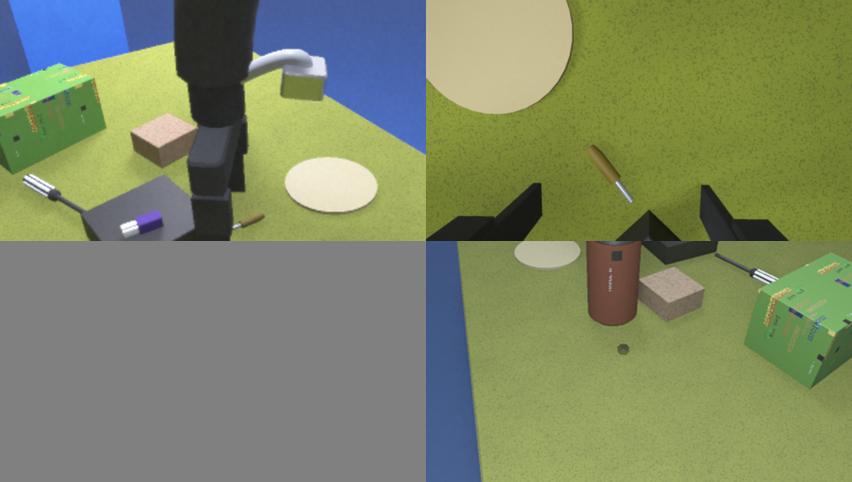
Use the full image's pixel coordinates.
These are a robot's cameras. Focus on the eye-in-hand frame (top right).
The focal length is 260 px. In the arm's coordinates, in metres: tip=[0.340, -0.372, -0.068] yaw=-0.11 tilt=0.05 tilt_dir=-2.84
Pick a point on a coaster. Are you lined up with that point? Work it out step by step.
Coaster: pixel (497, 51)
Where the gripper would land: (622, 195)
Error right in the image ≈ -0.078 m
Error up in the image ≈ 0.093 m
Image right, in the arm's axes = (cos(yaw), sin(yaw)) = (cos(-0.11), sin(-0.11)) = (0.994, -0.110)
Image up, in the arm's axes = (-sin(yaw), cos(yaw)) = (0.110, 0.994)
Move = error right × image right + error up × image up = -0.078 × (0.994, -0.110) + 0.093 × (0.110, 0.994) = (-0.067, 0.101) m
New position = tip + move = (0.340, -0.372) + (-0.067, 0.101) = (0.273, -0.271) m
Distance to move = √((-0.067)² + 0.101²) = 0.121 m
Lined up (within 0.02 m)? 0.121 ≥ 0.02, so no
